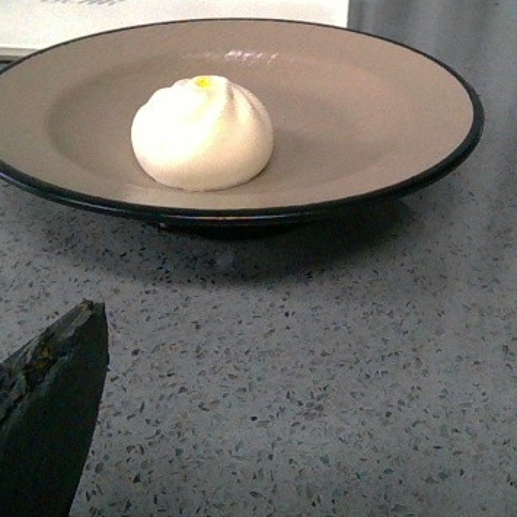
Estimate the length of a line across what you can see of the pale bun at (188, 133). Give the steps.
Physical span ≈ 5.7 cm
Opposite edges: (131, 133), (273, 133)
Span in the image = 273 − 131 = 142 px
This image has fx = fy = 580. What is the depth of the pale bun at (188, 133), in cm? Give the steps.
Depth = focal length × physical span ÷ span in the image = 580 × 5.7 ÷ 142 = 23.3 cm
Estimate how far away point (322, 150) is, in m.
0.274
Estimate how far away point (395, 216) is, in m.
0.261
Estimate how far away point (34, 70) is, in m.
0.280
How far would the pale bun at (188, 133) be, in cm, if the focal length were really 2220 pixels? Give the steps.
Depth = focal length × physical span ÷ span in the image = 2220 × 5.7 ÷ 142 = 89.1 cm
